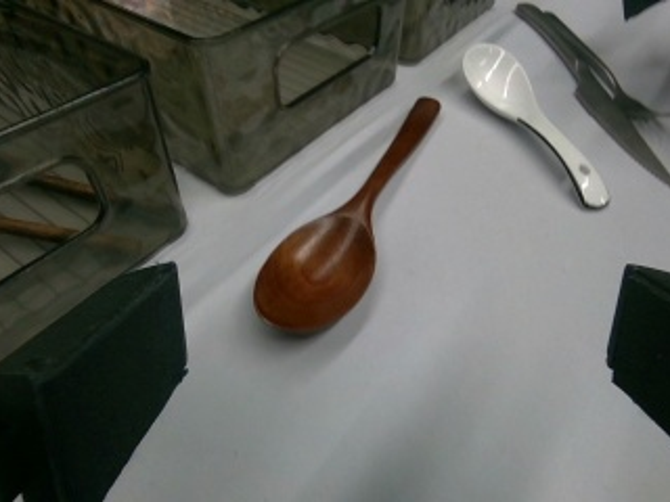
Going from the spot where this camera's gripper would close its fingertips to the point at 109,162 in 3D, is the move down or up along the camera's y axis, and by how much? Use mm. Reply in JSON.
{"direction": "up", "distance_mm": 38}

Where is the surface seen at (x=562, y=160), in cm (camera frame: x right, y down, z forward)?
(11.9, -4.8, 23.1)

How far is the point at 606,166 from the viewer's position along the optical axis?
24.6cm

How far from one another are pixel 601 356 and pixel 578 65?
235mm

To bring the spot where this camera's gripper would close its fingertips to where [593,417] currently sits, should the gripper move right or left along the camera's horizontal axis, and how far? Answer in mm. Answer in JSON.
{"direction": "right", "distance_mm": 77}

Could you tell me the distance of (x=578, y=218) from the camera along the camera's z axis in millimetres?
219

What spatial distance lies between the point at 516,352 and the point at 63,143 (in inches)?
6.76

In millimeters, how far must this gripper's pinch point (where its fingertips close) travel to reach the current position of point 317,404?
68

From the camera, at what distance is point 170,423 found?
6.02 inches

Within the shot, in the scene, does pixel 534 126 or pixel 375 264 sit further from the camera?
pixel 534 126

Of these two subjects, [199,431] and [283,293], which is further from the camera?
[283,293]

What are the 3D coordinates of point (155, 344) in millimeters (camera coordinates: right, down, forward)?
(-30, 16, 79)

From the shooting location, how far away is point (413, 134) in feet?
0.812

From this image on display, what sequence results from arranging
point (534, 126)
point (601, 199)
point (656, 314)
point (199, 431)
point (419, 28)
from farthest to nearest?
1. point (419, 28)
2. point (534, 126)
3. point (601, 199)
4. point (199, 431)
5. point (656, 314)

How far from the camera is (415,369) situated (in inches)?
6.57

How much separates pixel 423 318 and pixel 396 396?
3.5 centimetres

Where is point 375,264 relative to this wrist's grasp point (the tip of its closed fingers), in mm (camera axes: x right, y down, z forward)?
(3, -1, 85)

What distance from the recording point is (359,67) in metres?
0.250

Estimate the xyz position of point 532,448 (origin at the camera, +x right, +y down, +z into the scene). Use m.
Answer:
(0.067, 0.067, 0.149)

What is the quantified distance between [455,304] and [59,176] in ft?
0.625

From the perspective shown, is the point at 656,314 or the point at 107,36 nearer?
the point at 656,314

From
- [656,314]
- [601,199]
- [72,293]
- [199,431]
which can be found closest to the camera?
[656,314]

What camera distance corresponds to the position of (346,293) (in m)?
0.176

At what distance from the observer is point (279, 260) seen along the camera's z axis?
0.182 meters

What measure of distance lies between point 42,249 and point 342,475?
0.155 metres

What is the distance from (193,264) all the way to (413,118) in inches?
5.75

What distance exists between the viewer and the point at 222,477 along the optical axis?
5.61 inches
